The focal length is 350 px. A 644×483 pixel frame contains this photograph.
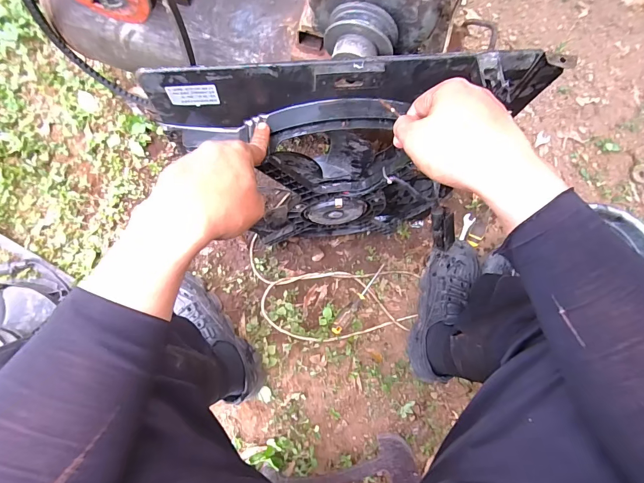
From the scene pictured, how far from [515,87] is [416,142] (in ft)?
0.663

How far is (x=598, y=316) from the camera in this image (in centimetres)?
22.7

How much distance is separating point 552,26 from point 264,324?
3.132 feet

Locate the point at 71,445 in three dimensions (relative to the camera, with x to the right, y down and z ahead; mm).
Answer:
(-142, 115, 198)

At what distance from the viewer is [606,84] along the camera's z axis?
81.2 cm

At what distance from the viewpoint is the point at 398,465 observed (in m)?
0.638

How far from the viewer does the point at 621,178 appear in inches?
31.64

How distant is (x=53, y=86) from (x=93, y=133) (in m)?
0.126

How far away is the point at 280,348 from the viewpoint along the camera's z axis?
747 millimetres

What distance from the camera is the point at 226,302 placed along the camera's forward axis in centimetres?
74.7

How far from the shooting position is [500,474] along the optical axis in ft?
1.082

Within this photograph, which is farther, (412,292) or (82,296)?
(412,292)

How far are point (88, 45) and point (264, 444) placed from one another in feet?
2.601

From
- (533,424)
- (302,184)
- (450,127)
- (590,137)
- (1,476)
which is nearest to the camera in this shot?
(1,476)

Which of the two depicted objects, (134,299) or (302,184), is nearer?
(134,299)

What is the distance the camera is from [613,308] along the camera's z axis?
0.222 metres

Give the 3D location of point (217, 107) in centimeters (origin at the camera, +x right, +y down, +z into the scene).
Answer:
(-11.4, -14.5, 38.1)

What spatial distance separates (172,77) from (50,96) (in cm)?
61.2

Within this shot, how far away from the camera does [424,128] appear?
0.275 m

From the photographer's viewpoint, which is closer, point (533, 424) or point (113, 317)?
point (113, 317)

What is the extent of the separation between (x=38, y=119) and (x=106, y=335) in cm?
77.3

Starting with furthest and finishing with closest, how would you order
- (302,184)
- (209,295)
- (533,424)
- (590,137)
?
(590,137) → (209,295) → (302,184) → (533,424)

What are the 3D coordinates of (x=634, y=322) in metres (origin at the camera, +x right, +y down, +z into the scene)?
(0.193, 0.050, 0.216)
